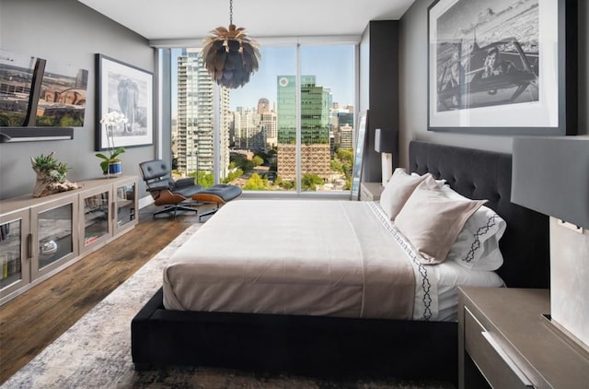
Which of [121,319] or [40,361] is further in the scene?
[121,319]

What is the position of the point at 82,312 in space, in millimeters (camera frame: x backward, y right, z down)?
(-2592, -1421, 792)

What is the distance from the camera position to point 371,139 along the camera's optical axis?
5293 millimetres

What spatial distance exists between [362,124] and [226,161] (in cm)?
240

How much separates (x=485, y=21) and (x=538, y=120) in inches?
36.7

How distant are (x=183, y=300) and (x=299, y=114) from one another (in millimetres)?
4852

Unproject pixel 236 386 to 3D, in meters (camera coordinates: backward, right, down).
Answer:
(-1.85, -0.28, 0.92)

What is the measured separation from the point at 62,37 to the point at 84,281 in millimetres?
2616

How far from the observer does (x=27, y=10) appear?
11.6 ft

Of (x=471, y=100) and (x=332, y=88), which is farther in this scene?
(x=332, y=88)

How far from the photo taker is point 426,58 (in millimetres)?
3805

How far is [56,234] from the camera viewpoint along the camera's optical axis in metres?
3.32

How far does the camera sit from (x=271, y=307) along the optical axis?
1884 mm

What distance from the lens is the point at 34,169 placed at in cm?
339

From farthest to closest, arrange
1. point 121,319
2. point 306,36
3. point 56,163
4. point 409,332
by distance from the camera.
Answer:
point 306,36 → point 56,163 → point 121,319 → point 409,332

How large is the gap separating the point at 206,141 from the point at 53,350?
476 centimetres

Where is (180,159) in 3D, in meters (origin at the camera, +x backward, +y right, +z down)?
(-6.62, -1.95, -0.61)

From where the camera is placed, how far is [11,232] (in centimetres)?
277

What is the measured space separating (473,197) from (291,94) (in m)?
4.46

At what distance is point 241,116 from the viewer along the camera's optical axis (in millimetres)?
6496

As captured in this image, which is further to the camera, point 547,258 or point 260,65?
point 260,65

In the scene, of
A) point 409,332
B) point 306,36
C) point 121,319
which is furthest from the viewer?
point 306,36

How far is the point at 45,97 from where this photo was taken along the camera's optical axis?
146 inches
